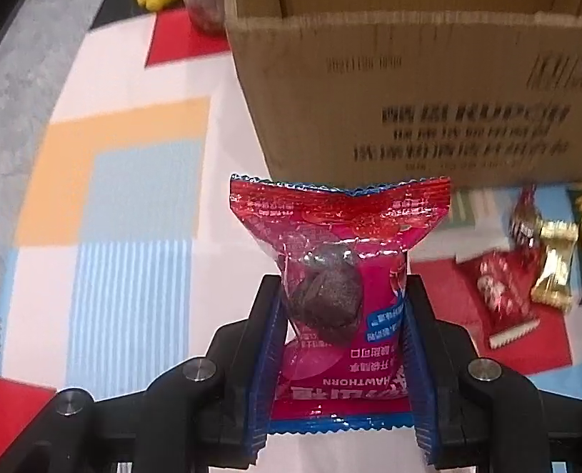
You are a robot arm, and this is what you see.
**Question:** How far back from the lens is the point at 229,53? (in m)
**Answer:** It's about 0.374 meters away.

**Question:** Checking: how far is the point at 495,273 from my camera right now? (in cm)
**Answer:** Approximately 24.6 centimeters.

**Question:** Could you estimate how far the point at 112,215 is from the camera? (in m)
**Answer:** 0.328 meters.

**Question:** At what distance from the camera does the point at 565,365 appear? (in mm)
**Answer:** It's 232 millimeters away.

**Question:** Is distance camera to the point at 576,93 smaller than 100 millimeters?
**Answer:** No.

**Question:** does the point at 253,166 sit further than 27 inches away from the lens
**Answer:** No.

